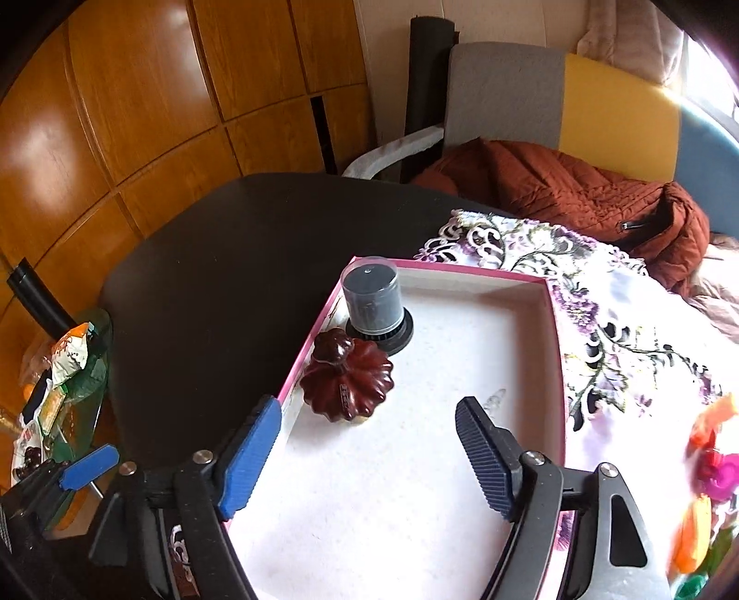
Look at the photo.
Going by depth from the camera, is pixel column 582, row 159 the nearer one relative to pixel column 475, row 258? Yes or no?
no

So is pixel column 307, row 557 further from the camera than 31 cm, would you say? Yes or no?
no

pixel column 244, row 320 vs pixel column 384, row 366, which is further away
pixel column 244, row 320

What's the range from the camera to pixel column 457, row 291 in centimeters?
25.7 cm

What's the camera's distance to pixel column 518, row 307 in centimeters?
23.6 cm

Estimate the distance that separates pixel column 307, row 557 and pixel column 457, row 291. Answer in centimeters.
25.1 cm

